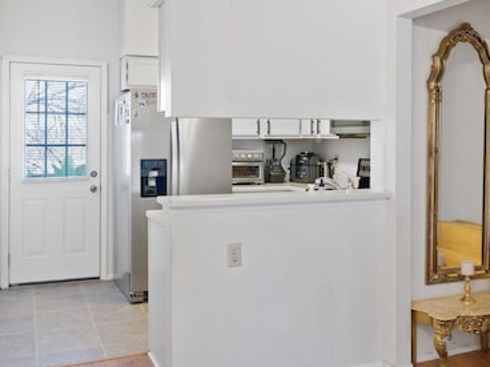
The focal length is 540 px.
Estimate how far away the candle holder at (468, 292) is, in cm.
309.8
